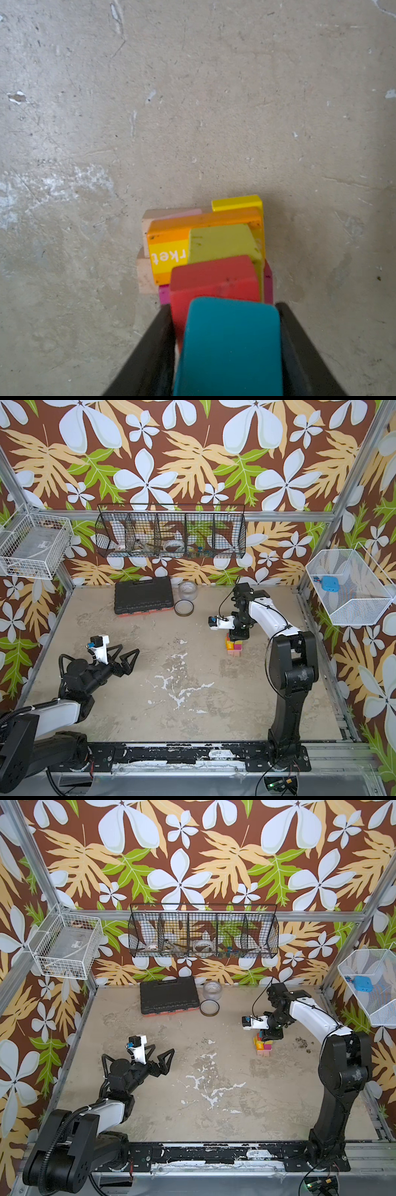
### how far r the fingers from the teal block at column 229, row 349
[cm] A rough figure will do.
Estimated at 2 cm.

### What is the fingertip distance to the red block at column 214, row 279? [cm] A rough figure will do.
2 cm.

